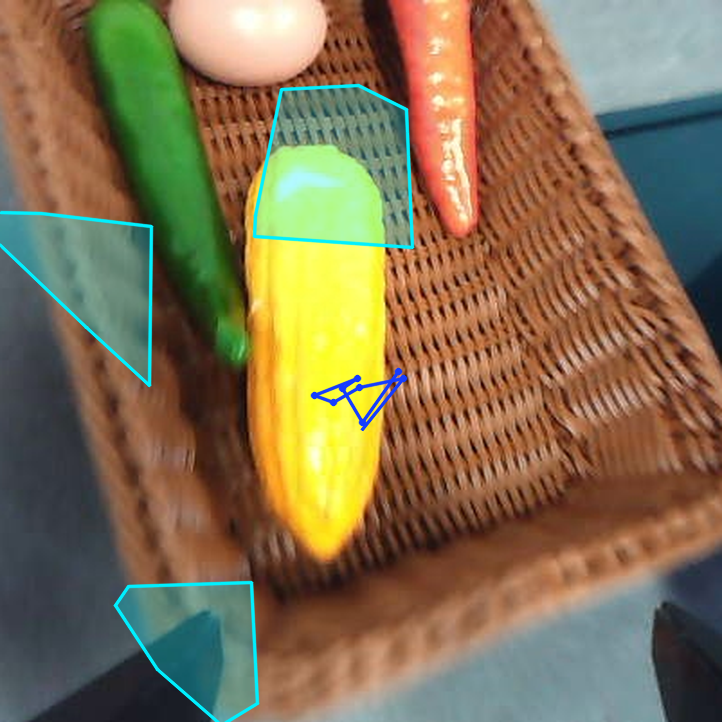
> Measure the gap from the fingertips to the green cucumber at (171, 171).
~22.5 centimetres.
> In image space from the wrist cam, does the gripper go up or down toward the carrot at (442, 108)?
Up.
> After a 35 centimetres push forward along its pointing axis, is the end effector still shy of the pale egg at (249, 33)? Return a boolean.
False
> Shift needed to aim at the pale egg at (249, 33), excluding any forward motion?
7.3 centimetres to the left; 10.4 centimetres up.
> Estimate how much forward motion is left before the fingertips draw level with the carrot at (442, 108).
~23.6 centimetres.
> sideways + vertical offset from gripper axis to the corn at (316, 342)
4.0 centimetres to the left; 0.7 centimetres up.
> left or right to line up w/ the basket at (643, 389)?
Right.
